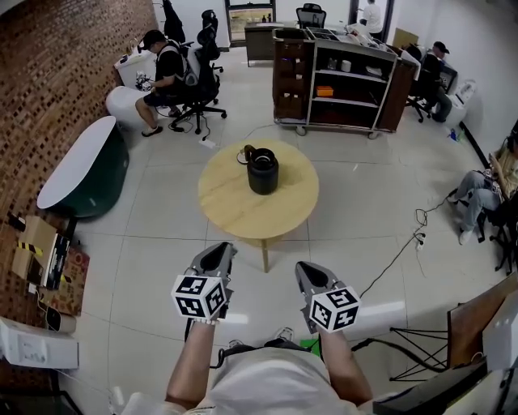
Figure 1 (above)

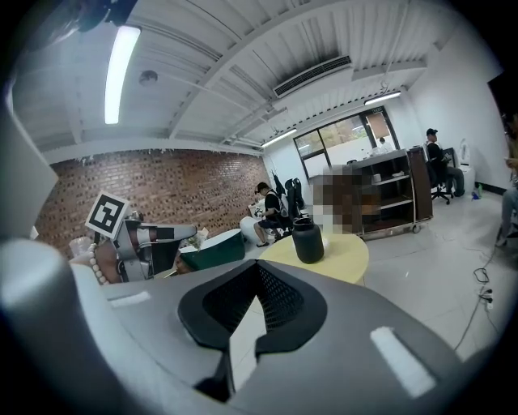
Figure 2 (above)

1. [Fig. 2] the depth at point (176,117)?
Around 1.69 meters.
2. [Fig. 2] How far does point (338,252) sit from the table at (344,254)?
Around 0.04 meters.
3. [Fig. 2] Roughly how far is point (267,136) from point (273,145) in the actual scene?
Around 0.56 meters.
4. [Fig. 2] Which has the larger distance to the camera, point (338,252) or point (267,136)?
Point (267,136).
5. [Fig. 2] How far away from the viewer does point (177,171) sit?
Around 2.07 meters.
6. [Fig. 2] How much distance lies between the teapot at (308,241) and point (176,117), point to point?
Around 2.76 meters.
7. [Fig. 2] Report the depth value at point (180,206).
Around 2.03 meters.
